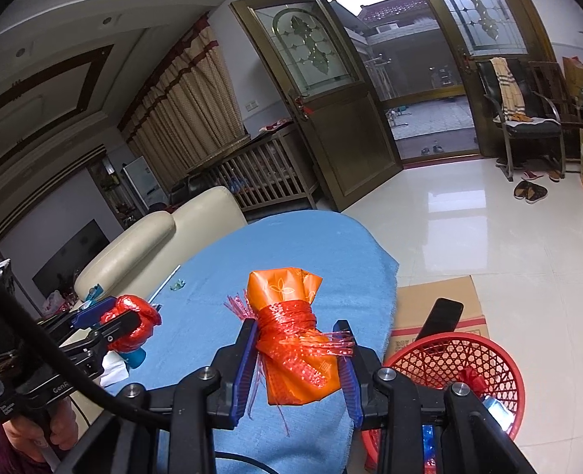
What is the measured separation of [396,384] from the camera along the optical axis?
6.6cm

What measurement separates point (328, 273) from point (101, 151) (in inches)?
198.22

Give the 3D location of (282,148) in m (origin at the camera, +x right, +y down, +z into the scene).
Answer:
(-0.085, -0.795, 2.197)

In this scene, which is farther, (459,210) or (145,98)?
(145,98)

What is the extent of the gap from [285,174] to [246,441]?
227.8 cm

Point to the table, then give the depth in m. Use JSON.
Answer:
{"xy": [310, 248], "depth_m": 0.628}

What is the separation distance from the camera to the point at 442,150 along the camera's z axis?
2364 millimetres

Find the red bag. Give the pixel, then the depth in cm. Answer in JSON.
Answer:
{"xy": [141, 337], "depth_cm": 21.3}

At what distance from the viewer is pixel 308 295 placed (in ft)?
0.41

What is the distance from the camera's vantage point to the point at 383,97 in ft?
7.44

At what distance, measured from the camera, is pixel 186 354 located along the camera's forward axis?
0.48 metres

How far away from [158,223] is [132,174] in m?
3.87

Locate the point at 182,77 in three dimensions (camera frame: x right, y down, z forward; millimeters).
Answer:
(-1476, -2223, 2760)

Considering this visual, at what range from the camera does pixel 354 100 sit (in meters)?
2.00

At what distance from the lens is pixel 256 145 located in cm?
228.7

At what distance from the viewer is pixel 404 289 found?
1.949 ft

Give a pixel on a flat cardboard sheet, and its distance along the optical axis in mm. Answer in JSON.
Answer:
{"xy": [418, 299], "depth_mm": 546}

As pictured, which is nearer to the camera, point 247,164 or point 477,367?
point 477,367

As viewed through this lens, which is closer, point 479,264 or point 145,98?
point 479,264

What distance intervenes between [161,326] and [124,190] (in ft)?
14.63
